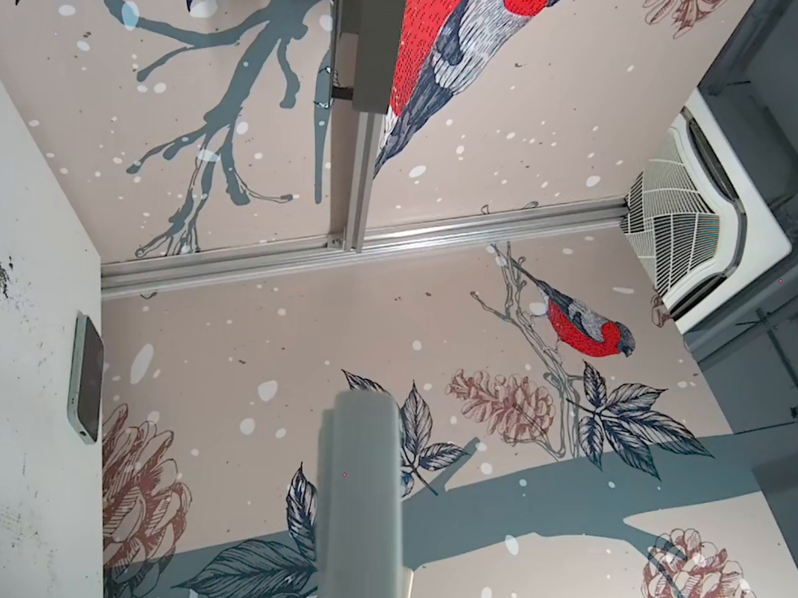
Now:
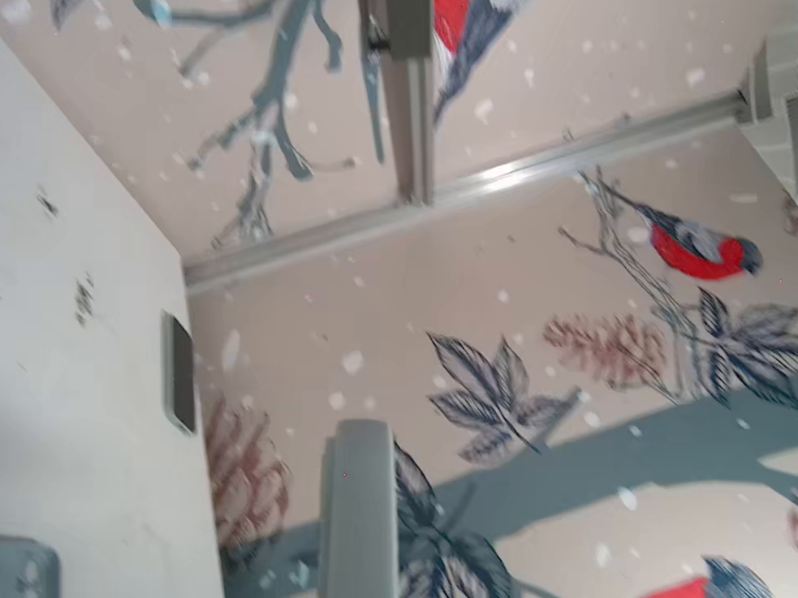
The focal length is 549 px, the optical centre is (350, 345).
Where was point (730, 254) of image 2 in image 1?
[610, 336]
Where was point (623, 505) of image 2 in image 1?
[507, 550]
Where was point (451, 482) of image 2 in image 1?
hidden
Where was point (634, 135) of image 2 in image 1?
[539, 220]
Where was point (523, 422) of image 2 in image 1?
[424, 465]
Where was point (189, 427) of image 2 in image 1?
[90, 434]
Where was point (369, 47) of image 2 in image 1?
[330, 93]
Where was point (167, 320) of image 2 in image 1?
[81, 320]
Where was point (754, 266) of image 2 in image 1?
[628, 349]
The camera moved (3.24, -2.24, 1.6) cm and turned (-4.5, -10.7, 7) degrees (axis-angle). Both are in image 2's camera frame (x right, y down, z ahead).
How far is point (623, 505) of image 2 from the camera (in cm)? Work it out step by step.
Same point in image 1: (507, 550)
Lens distortion: small, but non-square pixels can throw off triangulation
Depth by eye ~ 71.4 cm
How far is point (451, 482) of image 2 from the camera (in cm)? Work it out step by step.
Same point in image 1: hidden, so can't triangulate
Depth by eye ~ 76.2 cm
